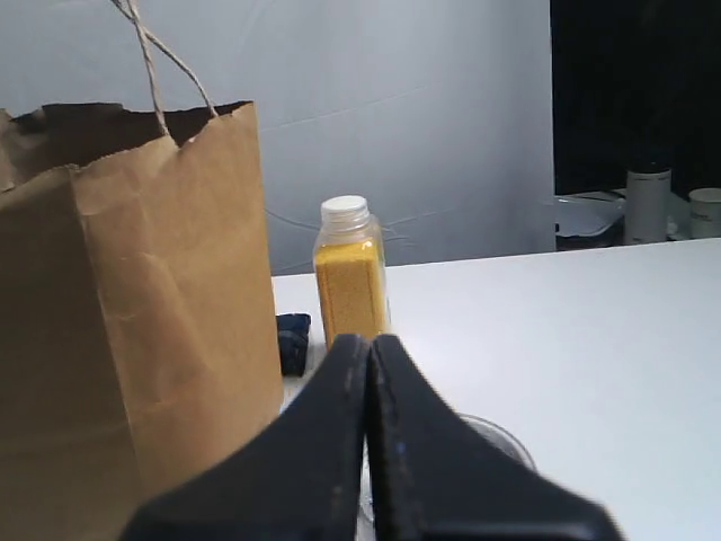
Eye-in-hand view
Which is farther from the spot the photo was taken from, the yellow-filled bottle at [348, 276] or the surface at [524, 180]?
It's the surface at [524, 180].
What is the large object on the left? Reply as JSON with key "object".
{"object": "brown paper bag"}
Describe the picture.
A dark gripper reaches over a white table holding a brown paper bag, a clear bottle of yellow contents with a white lid, and a round object partly hidden by the gripper.
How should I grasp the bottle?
Grip its sides gently, keeping it upright.
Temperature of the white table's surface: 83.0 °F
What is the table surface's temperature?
The table surface's temperature is 83.0 °F.
